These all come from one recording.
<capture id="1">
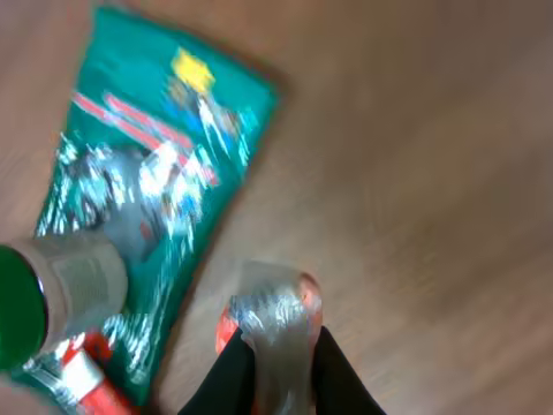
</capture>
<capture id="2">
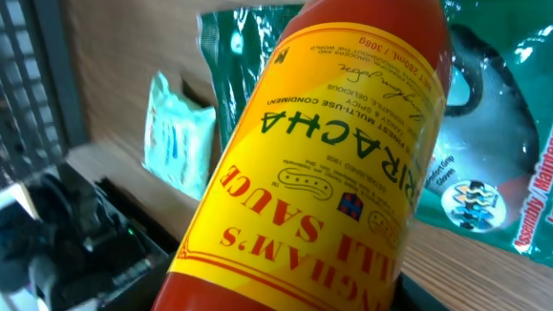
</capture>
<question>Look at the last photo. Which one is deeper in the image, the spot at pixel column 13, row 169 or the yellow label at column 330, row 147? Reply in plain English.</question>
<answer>Given the yellow label at column 330, row 147 and the spot at pixel column 13, row 169, the farther one from the lens is the spot at pixel column 13, row 169.</answer>
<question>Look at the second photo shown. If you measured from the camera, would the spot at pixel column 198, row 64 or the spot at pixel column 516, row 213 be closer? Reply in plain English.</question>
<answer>Between the spot at pixel column 198, row 64 and the spot at pixel column 516, row 213, the lens is nearest to the spot at pixel column 516, row 213.</answer>
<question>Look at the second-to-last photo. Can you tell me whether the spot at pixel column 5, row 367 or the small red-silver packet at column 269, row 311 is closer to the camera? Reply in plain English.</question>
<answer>Between the small red-silver packet at column 269, row 311 and the spot at pixel column 5, row 367, the nearer to the camera turns out to be the small red-silver packet at column 269, row 311.</answer>
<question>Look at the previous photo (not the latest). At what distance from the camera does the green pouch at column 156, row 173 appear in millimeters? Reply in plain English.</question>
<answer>The photo places the green pouch at column 156, row 173 at a depth of 221 millimetres.</answer>
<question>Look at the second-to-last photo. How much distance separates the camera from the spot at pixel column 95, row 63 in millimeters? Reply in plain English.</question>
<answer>Relative to the camera, the spot at pixel column 95, row 63 sits at a depth of 230 millimetres.</answer>
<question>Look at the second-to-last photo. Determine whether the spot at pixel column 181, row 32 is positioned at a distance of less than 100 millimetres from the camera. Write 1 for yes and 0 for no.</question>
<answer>0</answer>
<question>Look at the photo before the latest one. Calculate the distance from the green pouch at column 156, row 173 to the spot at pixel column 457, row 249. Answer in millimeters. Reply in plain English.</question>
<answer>The green pouch at column 156, row 173 and the spot at pixel column 457, row 249 are 169 millimetres apart.</answer>
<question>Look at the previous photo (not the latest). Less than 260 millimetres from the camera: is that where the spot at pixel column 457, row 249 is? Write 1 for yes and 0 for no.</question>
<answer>1</answer>
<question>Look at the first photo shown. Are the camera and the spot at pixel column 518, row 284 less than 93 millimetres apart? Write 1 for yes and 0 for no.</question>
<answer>0</answer>
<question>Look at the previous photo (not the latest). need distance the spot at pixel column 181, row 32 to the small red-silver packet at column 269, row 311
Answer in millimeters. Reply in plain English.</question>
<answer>As the crow flies, the spot at pixel column 181, row 32 to the small red-silver packet at column 269, row 311 is 192 millimetres.</answer>
